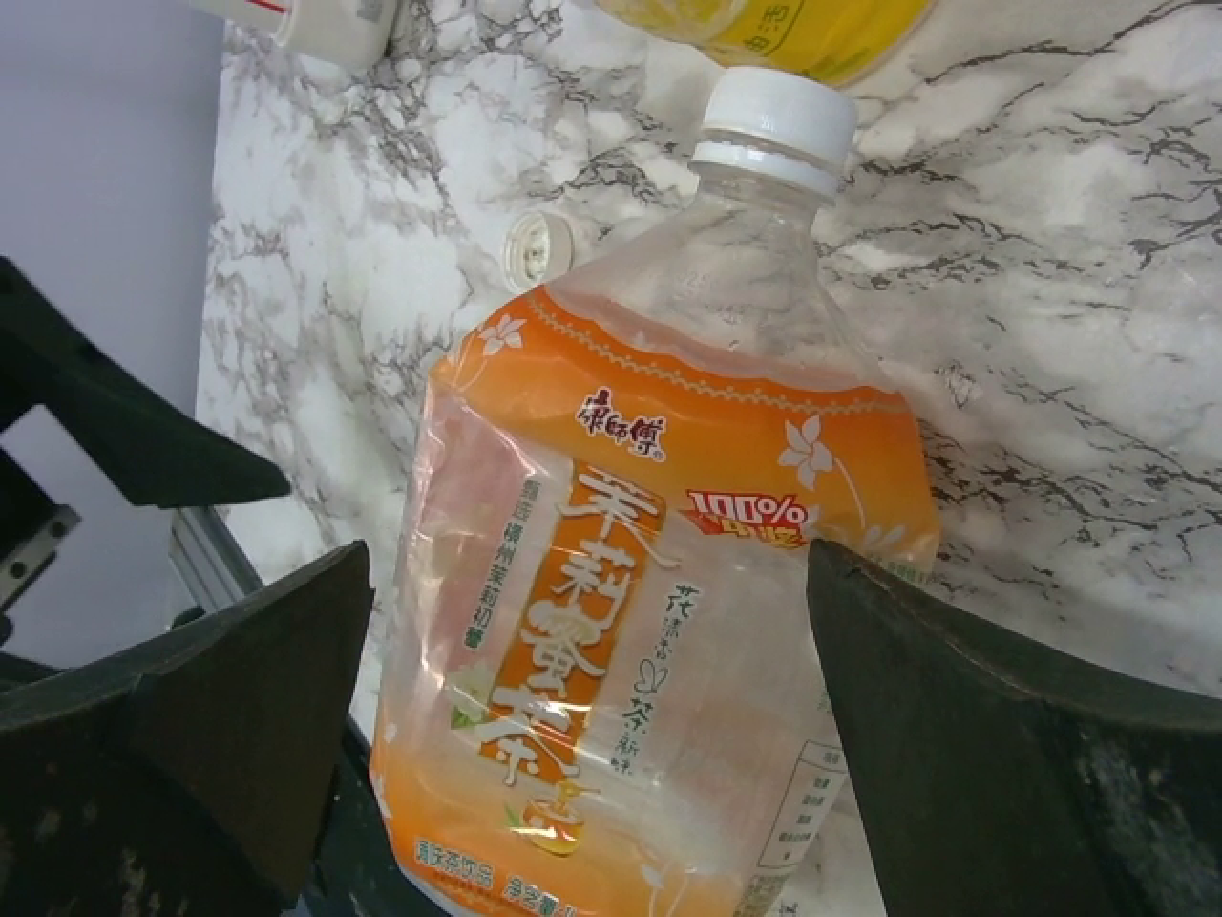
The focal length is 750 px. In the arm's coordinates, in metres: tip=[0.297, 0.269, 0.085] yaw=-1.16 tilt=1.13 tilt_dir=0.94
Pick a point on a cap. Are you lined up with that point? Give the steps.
Cap: at (804, 123)
Spot straight below the gripper: (587, 562)
Error right in the image ≈ 0.041 m
Error up in the image ≈ 0.081 m
Image right, in the arm's axes = (cos(yaw), sin(yaw)) = (cos(-1.16), sin(-1.16)) = (0.399, -0.917)
Image up, in the arm's axes = (-sin(yaw), cos(yaw)) = (0.917, 0.399)
Move = error right × image right + error up × image up = 0.041 × (0.399, -0.917) + 0.081 × (0.917, 0.399) = (0.091, -0.005) m
Target = tip + move = (0.297, 0.269) + (0.091, -0.005) = (0.388, 0.264) m
Distance to move = √(0.091² + (-0.005)²) = 0.091 m
Lined up (within 0.02 m)? 0.091 ≥ 0.02, so no
